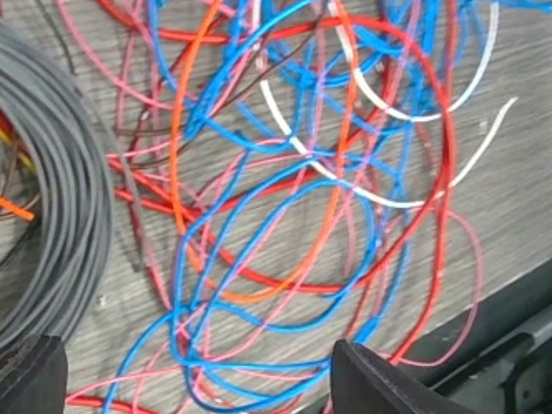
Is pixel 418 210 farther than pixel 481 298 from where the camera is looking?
No

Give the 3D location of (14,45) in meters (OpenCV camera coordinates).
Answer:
(-0.071, -0.044, 0.176)

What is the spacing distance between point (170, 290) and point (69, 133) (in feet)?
0.238

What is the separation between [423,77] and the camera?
1.073 feet

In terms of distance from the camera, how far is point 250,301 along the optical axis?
0.260m

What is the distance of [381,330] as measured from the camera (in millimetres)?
316

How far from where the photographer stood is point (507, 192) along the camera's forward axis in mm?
393

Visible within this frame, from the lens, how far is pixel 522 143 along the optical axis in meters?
0.402

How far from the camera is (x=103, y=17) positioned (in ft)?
0.700

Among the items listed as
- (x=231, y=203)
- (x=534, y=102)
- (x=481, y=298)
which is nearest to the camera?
(x=231, y=203)

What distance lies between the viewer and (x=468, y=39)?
35.7cm

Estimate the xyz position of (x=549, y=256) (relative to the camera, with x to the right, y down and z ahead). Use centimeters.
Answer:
(17.2, 3.3, 43.0)

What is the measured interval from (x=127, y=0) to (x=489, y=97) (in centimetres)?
22.9

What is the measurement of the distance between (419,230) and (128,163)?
0.559 ft

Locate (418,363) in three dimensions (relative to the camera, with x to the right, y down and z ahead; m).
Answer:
(0.073, 0.081, 0.337)

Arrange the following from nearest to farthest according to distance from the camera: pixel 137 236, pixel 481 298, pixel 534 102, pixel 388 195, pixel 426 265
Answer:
pixel 137 236 → pixel 388 195 → pixel 426 265 → pixel 481 298 → pixel 534 102

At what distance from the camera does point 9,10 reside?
7.51 inches

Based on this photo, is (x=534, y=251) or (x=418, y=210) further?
(x=534, y=251)

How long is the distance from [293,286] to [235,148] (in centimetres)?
6.2

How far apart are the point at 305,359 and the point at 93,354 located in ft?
0.337

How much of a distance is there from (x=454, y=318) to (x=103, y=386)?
0.219m

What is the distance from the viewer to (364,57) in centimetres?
29.7
